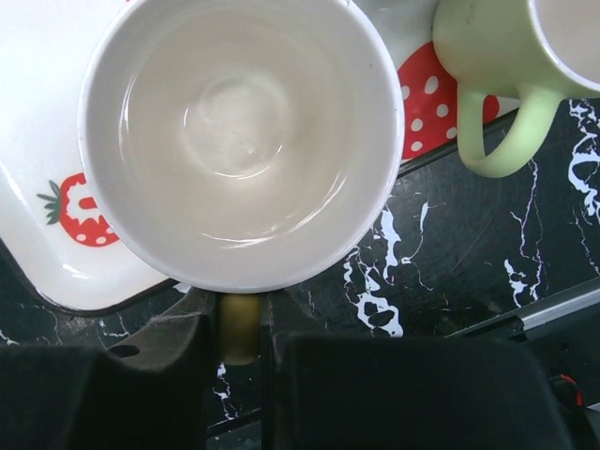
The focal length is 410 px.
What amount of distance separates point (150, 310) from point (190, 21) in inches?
8.10

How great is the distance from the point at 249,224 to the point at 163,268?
0.098ft

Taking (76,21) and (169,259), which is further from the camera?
(76,21)

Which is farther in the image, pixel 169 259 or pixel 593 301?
pixel 593 301

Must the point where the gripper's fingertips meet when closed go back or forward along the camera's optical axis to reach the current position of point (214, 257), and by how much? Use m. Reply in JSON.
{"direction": "back", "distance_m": 0.035}

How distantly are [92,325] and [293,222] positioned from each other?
0.21 m

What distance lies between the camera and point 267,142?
12.9 cm

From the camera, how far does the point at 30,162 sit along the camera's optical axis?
22.6 centimetres

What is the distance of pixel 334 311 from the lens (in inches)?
10.76

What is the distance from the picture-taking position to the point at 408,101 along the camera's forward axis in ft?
0.79

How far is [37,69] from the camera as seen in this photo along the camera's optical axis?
215mm

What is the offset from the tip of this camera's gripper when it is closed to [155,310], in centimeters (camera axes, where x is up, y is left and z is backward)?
(-3.8, 7.5, -11.3)

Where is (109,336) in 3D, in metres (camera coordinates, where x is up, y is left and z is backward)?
(-0.075, 0.128, -0.261)

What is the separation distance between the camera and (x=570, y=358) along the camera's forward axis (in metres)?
0.29

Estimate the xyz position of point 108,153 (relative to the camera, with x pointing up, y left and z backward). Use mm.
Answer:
(18, 48, -98)

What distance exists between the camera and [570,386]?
29.7 centimetres

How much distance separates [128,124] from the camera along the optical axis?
0.340ft

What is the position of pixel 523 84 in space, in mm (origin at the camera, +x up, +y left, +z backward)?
(54, -86, -164)

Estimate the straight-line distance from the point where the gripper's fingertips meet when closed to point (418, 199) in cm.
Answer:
15.1

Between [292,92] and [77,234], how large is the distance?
7.23 inches

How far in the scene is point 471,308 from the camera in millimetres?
283

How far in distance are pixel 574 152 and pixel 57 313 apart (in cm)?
34.3

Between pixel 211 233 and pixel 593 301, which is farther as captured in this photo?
pixel 593 301

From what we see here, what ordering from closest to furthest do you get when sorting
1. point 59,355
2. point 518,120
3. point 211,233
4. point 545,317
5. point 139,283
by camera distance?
1. point 59,355
2. point 211,233
3. point 518,120
4. point 139,283
5. point 545,317

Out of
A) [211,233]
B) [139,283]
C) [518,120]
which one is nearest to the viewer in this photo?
[211,233]

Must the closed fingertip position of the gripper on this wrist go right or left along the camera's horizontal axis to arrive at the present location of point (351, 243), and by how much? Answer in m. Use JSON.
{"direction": "right", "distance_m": 0.034}
